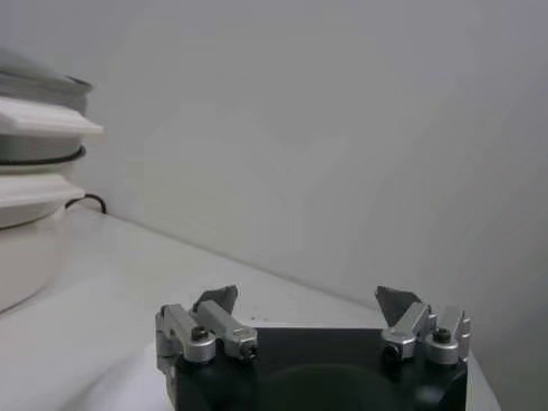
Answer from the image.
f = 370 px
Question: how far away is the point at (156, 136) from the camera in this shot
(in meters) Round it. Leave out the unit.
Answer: 0.62

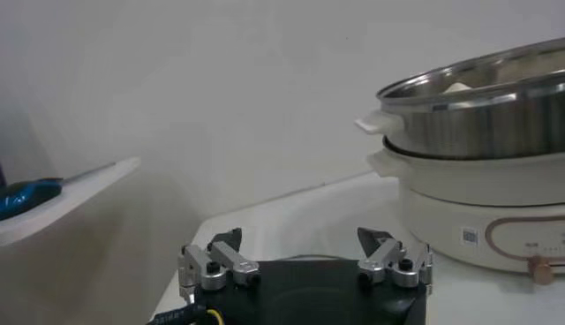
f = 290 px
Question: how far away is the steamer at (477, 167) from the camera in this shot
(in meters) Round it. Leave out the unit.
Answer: 0.30

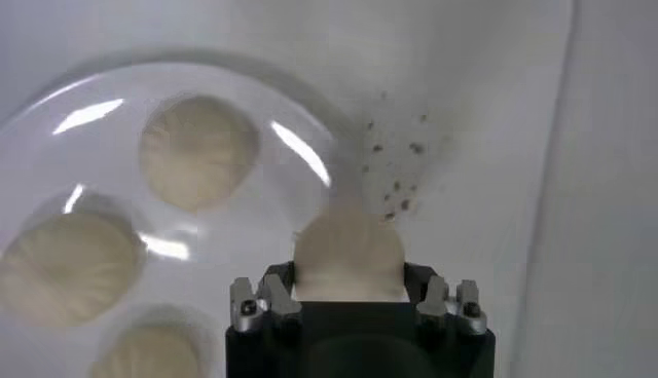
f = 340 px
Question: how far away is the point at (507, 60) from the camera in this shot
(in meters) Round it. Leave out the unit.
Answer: 0.38

